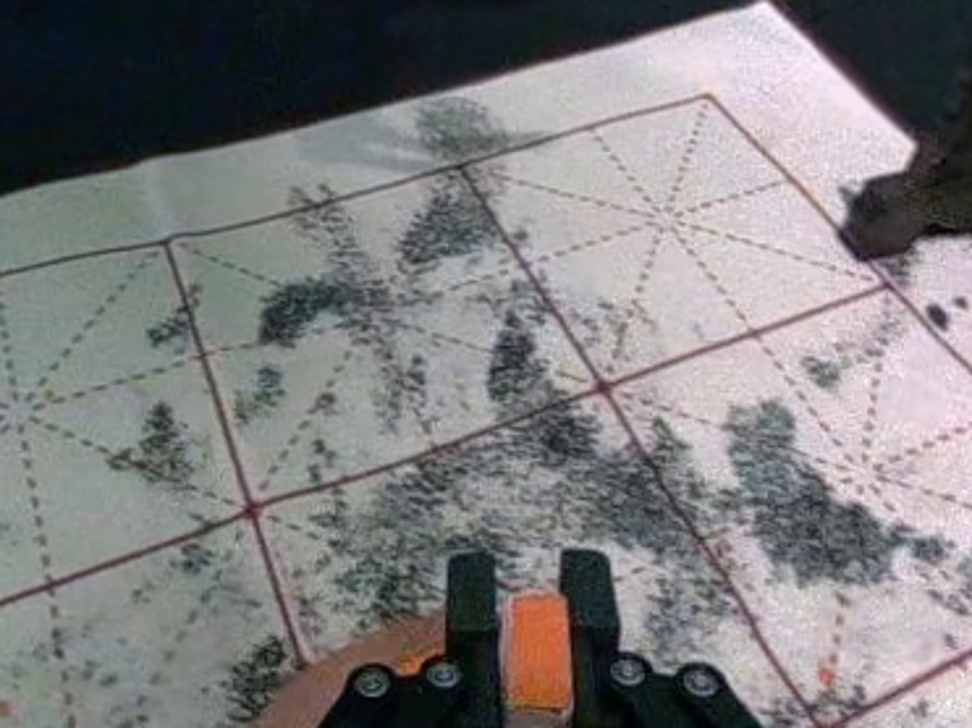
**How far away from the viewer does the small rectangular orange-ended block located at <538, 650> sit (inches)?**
5.9 inches

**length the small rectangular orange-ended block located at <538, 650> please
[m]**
0.017 meters

